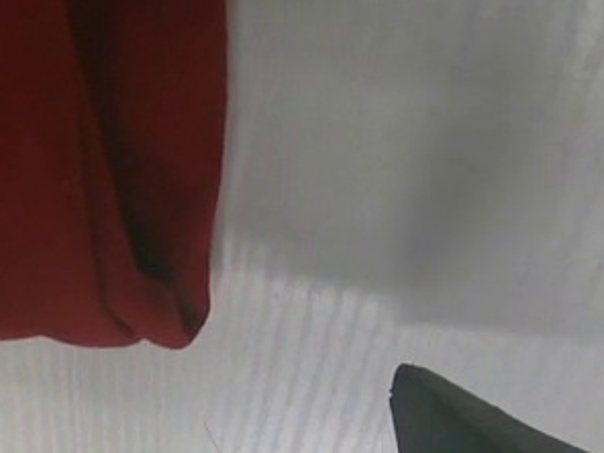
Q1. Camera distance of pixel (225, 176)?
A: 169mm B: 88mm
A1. A

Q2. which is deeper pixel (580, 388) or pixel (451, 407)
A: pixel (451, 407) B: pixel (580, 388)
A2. B

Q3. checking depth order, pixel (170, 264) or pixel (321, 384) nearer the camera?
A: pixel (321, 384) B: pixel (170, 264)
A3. B

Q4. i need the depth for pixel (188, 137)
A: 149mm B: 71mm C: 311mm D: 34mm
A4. A

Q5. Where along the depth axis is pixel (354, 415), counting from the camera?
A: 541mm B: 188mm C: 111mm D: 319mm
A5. B

